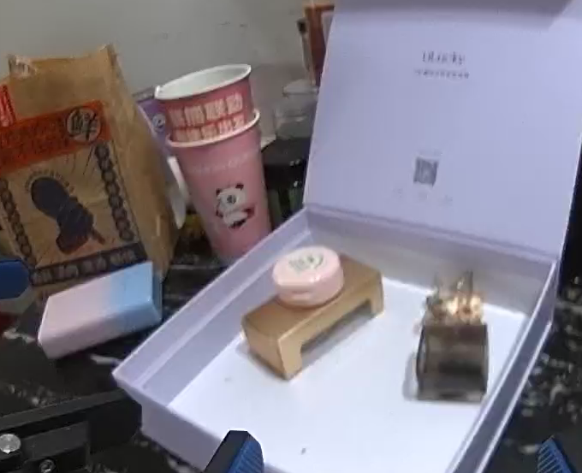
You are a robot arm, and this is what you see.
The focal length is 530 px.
Which is the more distant of the spot at pixel (x=272, y=42) and the spot at pixel (x=382, y=442)? That would be the spot at pixel (x=272, y=42).
Roughly how far is the spot at pixel (x=539, y=16) from the spot at pixel (x=360, y=372) in the actual scene? It's about 28.8 cm.
The spot at pixel (x=344, y=419) to the spot at pixel (x=26, y=62), how far? ~42.4 cm
Could you estimate how far the spot at pixel (x=26, y=62) is from the camera? That's 44.0 cm.
How far from the camera would you say the spot at pixel (x=97, y=439) is? 14.3 cm.
Looking at this photo, what's the depth of the spot at pixel (x=360, y=372)? Close to 35.8 cm.
What's the 3D distance the spot at pixel (x=382, y=442) to the spot at pixel (x=272, y=42)? Close to 53.4 cm.
How far from the camera would you say the spot at pixel (x=539, y=16) is? Roughly 32.6 cm from the viewpoint.
